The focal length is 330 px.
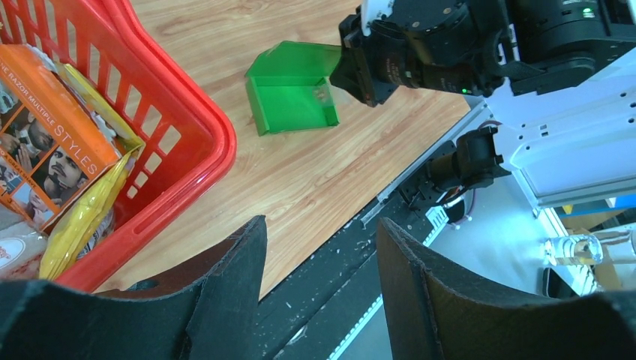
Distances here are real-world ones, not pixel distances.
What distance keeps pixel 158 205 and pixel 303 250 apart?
31.6 centimetres

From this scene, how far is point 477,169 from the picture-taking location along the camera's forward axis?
0.504 metres

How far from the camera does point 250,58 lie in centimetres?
48.2

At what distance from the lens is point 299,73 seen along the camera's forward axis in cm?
46.5

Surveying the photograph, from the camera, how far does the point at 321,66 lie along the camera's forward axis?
45.8 centimetres

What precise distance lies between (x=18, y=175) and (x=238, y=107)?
26.4 cm

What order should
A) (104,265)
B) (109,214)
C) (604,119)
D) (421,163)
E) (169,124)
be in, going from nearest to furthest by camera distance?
(104,265), (169,124), (109,214), (604,119), (421,163)

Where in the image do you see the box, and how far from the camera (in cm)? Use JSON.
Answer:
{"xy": [296, 105], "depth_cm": 50.2}

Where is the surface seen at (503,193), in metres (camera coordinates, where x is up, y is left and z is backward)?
(-0.023, -0.414, -0.743)

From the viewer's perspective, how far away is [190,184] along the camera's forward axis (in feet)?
0.524

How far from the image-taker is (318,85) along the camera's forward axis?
20.83 inches

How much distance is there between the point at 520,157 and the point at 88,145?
19.77 inches

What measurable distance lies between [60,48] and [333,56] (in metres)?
0.305

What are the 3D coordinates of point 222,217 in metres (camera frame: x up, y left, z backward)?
(-0.043, 0.127, -0.406)

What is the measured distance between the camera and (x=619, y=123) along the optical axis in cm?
37.9

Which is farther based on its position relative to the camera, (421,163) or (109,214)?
(421,163)

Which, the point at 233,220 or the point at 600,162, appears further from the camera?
the point at 600,162

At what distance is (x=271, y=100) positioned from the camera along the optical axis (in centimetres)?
48.0
